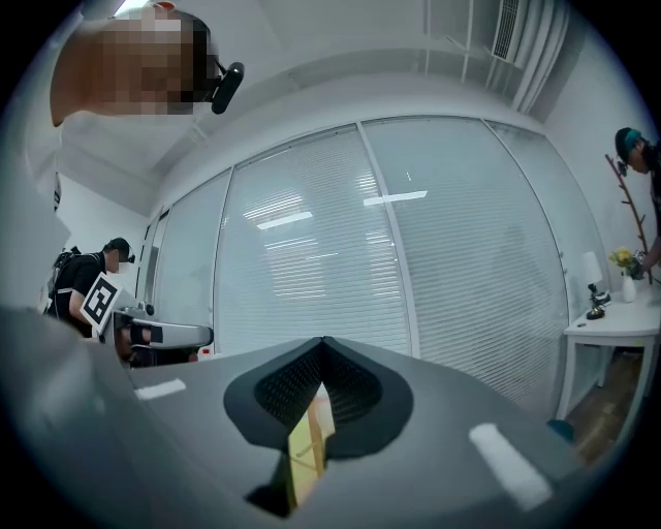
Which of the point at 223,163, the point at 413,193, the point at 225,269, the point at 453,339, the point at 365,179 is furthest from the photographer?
the point at 223,163

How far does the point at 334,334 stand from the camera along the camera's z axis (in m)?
0.651

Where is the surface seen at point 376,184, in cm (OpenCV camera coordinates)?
(25.0, -41.8, 76.5)

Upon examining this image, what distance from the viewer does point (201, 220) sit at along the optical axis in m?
1.061

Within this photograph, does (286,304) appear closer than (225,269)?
Yes

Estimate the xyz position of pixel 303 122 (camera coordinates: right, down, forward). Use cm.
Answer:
(-22.0, -116.4, 102.9)

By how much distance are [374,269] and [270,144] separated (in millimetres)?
1281

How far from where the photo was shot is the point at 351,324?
0.646 meters

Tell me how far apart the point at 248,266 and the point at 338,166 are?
2.601 feet

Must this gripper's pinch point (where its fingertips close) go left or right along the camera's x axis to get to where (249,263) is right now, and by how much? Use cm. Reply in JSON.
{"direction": "left", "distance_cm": 45.4}

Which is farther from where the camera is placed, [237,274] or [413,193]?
[237,274]

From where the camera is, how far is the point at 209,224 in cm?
101.4

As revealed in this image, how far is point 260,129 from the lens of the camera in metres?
1.173

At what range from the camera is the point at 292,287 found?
2.449 feet

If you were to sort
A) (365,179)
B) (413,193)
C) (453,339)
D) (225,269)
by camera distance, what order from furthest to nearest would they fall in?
1. (225,269)
2. (365,179)
3. (413,193)
4. (453,339)

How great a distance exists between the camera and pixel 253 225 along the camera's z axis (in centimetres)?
89.9

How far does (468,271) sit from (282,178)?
117.1 cm

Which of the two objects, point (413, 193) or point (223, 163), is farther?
point (223, 163)

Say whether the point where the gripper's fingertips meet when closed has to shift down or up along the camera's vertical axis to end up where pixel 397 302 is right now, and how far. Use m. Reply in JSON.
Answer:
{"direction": "down", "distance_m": 0.116}

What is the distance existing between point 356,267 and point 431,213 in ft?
1.477

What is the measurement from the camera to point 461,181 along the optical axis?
2.108 feet

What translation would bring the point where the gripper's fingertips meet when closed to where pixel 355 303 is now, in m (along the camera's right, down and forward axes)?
(0.121, 0.125, 0.557)

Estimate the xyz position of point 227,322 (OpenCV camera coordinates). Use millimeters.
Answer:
(-602, 357, 794)

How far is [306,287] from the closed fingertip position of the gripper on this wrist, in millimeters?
636

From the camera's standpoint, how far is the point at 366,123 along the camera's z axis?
89.2 centimetres

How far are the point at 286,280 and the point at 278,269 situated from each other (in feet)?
0.261

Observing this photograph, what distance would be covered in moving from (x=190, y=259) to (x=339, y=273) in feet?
3.878
